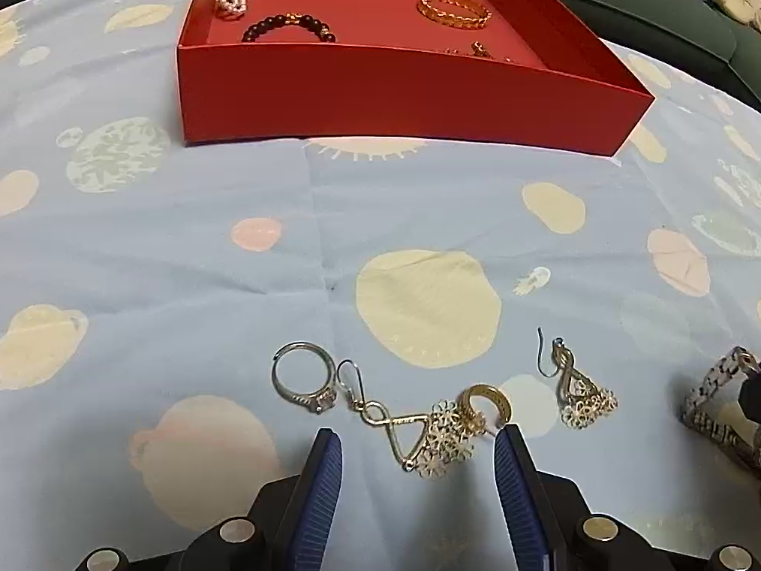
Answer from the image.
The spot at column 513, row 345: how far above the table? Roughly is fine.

Its height is 0 cm.

